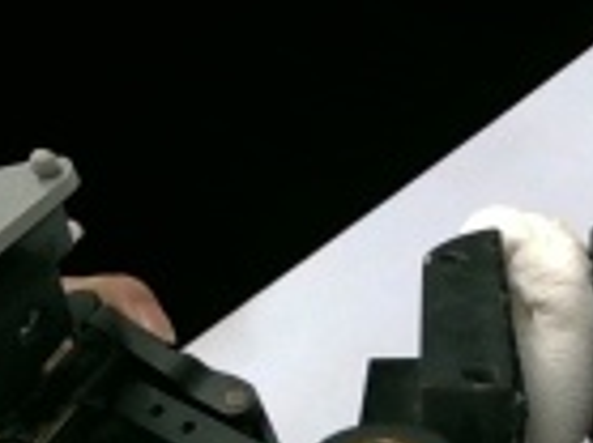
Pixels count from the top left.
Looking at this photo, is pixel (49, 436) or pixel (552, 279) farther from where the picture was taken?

pixel (49, 436)

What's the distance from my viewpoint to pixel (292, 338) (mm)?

475 mm

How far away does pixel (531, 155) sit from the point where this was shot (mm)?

466 mm

